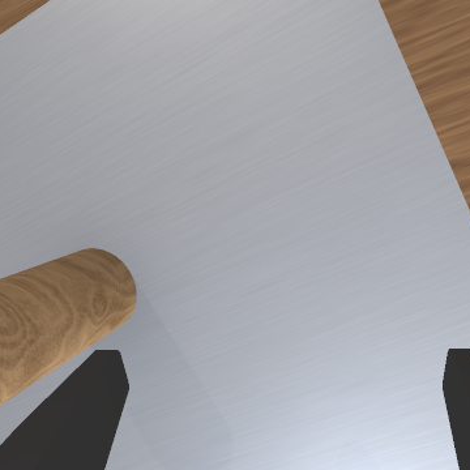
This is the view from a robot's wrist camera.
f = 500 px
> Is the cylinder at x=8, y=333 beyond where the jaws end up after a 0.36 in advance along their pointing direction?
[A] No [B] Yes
[B] Yes
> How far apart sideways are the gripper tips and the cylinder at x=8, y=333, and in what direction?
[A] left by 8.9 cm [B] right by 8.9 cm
[A] left by 8.9 cm
